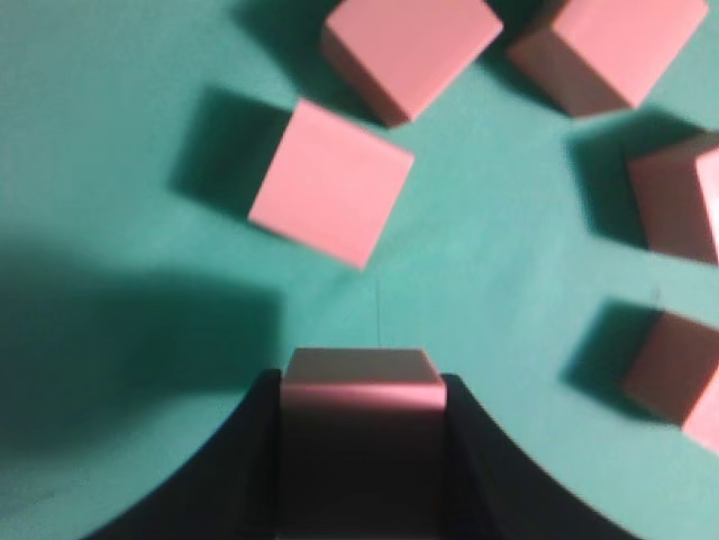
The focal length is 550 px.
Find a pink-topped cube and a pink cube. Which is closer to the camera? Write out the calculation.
Pink-topped cube: pixel (672, 377), depth ≈ 16.3 cm
Pink cube: pixel (333, 182), depth ≈ 12.8 cm
Depths: 12.8 < 16.3
Closer to the camera: pink cube
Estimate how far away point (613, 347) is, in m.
0.177
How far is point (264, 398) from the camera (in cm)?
10.1
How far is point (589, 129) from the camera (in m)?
0.168
